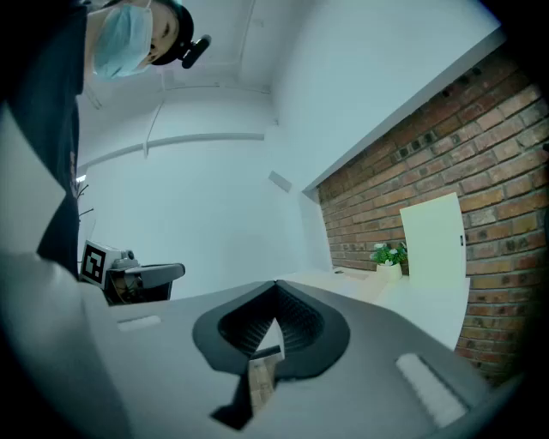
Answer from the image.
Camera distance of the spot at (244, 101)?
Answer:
Depth: 123.9 centimetres.
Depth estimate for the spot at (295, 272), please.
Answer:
99.3 centimetres or so.
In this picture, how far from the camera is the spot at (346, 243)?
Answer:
About 82.1 centimetres from the camera.
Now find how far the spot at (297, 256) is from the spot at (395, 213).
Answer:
They're about 74.3 centimetres apart.
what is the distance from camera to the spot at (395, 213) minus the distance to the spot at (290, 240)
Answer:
Something like -57.1 centimetres.
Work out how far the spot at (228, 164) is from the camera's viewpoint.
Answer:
The depth is 109.4 centimetres.
